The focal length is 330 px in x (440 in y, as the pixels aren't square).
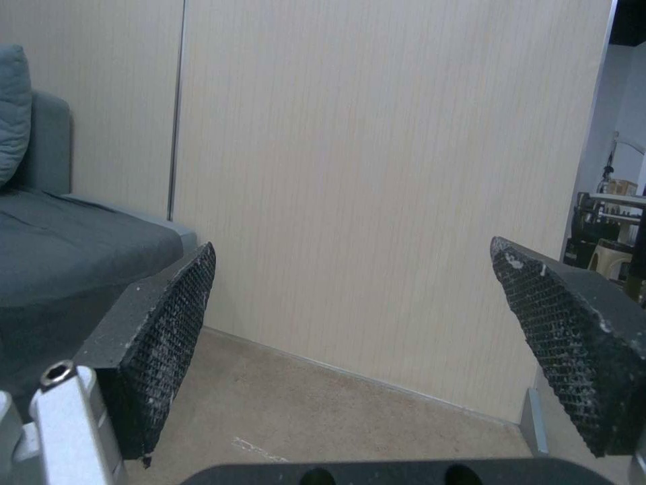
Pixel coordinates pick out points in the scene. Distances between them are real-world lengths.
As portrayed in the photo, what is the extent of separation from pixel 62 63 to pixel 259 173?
89.1 centimetres

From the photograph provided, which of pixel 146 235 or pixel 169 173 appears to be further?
pixel 169 173

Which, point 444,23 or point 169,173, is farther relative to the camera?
point 169,173

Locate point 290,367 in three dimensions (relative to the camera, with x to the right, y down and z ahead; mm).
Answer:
(-125, 341, 1211)

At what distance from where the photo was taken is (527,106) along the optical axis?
3.049 feet

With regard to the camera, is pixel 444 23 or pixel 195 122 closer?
pixel 444 23

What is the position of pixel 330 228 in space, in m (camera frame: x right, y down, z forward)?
(0.021, -0.043, 1.169)

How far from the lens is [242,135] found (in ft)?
3.892

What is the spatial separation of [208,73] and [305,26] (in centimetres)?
38.3

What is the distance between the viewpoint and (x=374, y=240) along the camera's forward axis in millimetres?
1139

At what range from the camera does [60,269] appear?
0.734m

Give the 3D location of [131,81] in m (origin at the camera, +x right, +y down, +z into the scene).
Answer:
(-0.741, -0.471, 1.250)

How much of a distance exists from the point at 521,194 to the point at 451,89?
316mm

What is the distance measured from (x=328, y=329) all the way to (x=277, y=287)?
0.744ft

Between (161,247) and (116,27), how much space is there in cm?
68.9

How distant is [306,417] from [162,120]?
38.29 inches

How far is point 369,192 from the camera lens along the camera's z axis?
3.648 ft

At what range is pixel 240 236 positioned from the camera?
1255 mm

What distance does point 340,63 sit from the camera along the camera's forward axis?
1.052 meters

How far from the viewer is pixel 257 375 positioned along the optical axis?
1.126m

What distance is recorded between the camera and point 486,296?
3.533 ft
